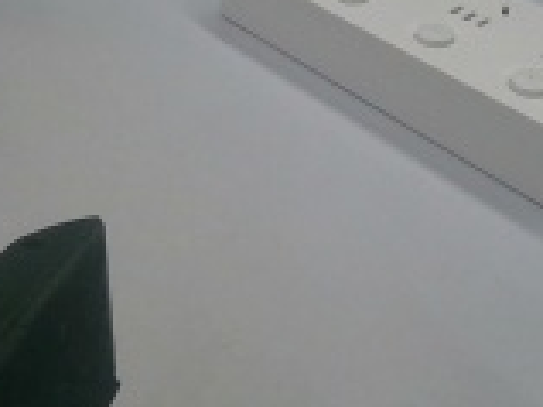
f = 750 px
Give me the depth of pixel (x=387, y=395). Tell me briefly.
Depth: 19.9 cm.
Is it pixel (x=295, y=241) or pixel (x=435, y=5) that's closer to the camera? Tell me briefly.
Looks like pixel (x=295, y=241).
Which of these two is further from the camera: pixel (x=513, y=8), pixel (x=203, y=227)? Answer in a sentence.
Pixel (x=513, y=8) sits farther back.
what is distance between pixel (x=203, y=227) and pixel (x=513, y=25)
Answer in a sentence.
It comes to 14.1 cm.
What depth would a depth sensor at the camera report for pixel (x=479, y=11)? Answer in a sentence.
That's 28.8 cm.
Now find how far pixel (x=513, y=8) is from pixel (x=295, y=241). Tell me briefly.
~13.3 cm
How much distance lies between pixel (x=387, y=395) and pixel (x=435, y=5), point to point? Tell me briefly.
About 16.1 cm.
